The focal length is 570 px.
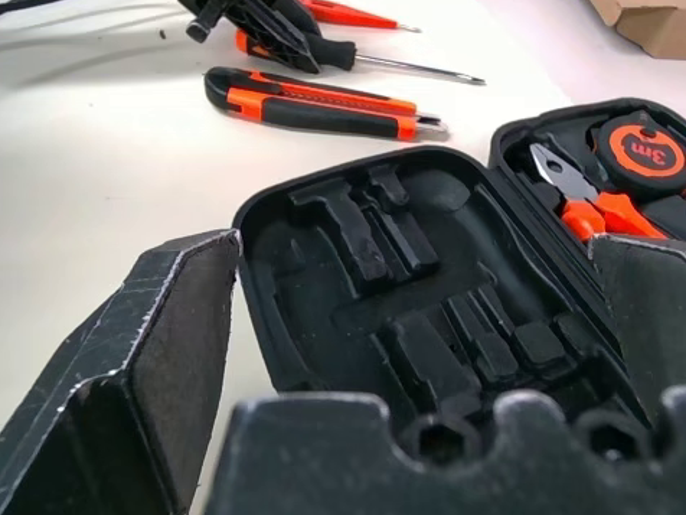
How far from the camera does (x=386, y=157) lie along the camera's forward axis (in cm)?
29.8

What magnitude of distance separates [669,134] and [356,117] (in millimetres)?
188

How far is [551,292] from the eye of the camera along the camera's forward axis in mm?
260

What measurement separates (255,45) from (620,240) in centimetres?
34.7

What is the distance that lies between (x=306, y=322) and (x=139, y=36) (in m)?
0.269

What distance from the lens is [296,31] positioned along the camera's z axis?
0.376 meters

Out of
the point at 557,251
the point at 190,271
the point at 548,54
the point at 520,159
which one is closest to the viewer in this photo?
the point at 190,271

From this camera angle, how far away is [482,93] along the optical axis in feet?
1.250

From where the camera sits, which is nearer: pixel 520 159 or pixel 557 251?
pixel 557 251

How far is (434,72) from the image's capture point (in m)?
0.394

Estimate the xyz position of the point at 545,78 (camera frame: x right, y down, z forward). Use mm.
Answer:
(146, -129, 395)

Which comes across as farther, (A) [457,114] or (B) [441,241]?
(A) [457,114]

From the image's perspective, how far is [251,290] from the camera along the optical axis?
25.1 cm

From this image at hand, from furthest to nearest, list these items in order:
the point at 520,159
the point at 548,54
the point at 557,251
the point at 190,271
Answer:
the point at 548,54 > the point at 520,159 > the point at 557,251 > the point at 190,271

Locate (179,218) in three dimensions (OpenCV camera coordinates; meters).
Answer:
(-0.085, -0.021, 0.302)

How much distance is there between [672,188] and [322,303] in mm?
203

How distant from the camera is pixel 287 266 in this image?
27.6 centimetres

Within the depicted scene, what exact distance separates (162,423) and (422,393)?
0.178 m

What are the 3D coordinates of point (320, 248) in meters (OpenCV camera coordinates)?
(-0.010, -0.005, 0.286)

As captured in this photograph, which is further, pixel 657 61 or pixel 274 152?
pixel 657 61

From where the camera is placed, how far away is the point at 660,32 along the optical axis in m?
0.409

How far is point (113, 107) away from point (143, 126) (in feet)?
0.089

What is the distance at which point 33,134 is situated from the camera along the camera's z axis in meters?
0.339
